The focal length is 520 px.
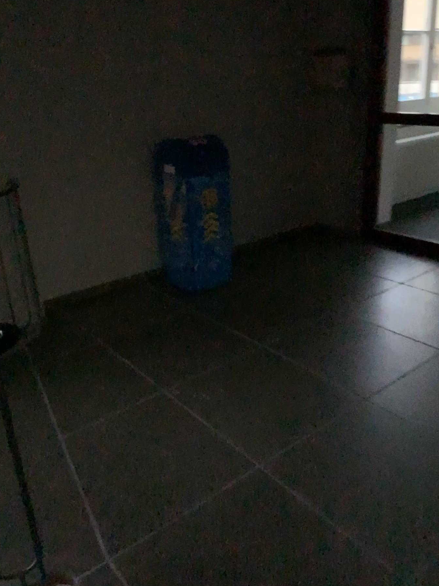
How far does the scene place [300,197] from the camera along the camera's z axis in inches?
194

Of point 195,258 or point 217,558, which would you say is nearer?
point 217,558

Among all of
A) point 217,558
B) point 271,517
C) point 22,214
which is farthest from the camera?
point 22,214

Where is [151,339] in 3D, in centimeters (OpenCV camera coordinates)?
(-41, 28, 318)

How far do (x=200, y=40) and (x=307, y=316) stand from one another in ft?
7.28

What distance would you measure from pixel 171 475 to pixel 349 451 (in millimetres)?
731

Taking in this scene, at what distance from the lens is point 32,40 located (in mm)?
3155

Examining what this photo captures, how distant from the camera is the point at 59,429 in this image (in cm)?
240

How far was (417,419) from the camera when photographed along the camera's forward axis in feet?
7.61

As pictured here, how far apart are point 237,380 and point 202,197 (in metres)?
1.43

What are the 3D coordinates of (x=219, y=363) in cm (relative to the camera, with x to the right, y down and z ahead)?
(0, 39, 288)

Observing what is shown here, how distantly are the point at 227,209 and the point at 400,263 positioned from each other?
146cm

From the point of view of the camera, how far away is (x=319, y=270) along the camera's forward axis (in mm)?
4057

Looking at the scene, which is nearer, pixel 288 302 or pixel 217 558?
pixel 217 558

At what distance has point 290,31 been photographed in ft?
14.3

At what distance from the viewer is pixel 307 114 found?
471 centimetres

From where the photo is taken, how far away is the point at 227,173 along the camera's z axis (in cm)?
419

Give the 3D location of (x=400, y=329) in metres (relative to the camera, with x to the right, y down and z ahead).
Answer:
(1.08, 0.22, 3.12)

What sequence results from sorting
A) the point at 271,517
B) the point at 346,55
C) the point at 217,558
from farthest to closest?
the point at 346,55, the point at 271,517, the point at 217,558

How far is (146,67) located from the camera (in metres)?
3.65

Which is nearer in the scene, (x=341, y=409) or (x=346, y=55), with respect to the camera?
(x=341, y=409)

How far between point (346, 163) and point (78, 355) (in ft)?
9.67

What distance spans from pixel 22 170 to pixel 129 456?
6.71 feet
